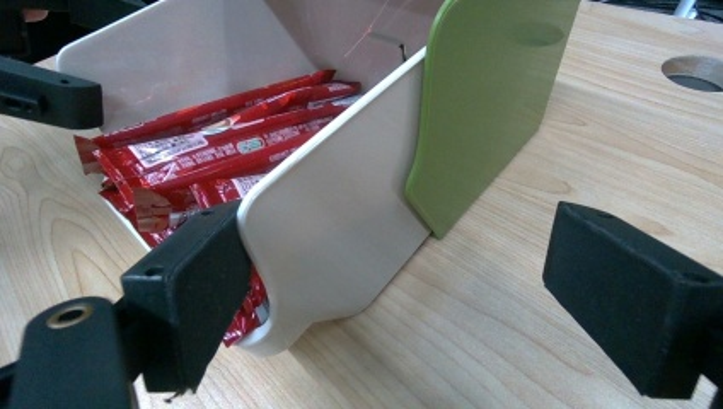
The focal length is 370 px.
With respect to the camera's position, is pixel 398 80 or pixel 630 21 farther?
pixel 630 21

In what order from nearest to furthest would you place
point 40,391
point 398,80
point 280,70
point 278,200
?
1. point 40,391
2. point 278,200
3. point 398,80
4. point 280,70

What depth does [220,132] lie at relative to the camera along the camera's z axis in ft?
0.572

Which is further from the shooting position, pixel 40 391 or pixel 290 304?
pixel 290 304

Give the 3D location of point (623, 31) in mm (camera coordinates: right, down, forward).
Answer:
(232, -153, 325)

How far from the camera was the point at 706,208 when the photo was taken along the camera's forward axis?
0.199m

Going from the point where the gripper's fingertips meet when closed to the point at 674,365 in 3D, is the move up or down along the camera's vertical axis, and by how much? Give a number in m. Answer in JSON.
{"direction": "down", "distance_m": 0.021}

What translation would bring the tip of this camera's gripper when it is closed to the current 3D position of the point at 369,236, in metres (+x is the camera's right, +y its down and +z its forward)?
(-0.006, 0.006, 0.032)

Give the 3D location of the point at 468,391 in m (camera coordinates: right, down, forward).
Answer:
(0.045, 0.079, 0.155)

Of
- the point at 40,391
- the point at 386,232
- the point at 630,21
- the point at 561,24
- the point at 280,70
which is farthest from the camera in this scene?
the point at 630,21

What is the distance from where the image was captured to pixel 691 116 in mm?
246

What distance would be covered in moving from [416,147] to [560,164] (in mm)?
142

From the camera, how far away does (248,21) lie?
0.201 meters

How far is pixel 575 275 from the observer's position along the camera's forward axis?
0.276 feet

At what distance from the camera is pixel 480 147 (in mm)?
179

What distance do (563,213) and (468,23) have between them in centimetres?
6.8

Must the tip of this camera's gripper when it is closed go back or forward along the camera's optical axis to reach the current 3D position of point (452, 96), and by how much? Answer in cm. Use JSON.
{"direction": "forward", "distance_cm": 1.9}

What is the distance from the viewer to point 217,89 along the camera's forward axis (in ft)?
0.673

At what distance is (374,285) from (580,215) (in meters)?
0.108

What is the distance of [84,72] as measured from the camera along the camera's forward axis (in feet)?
0.519

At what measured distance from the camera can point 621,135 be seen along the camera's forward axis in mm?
242

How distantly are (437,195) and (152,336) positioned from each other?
12.6 cm

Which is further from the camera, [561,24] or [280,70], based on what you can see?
[280,70]

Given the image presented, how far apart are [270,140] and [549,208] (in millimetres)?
158

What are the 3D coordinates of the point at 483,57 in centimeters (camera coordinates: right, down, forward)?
(4.5, -5.4, 13.6)

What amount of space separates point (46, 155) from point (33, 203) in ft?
0.187

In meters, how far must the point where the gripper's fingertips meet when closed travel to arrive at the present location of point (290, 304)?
0.040
